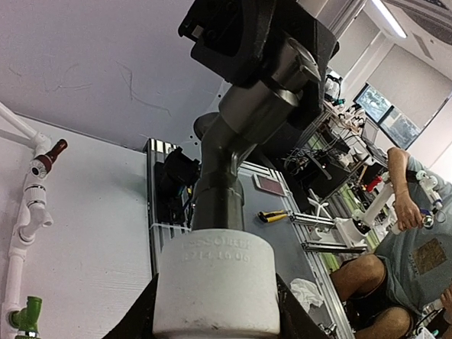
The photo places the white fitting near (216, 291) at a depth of 57 millimetres.
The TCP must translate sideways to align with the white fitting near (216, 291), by 1 millimetre left.
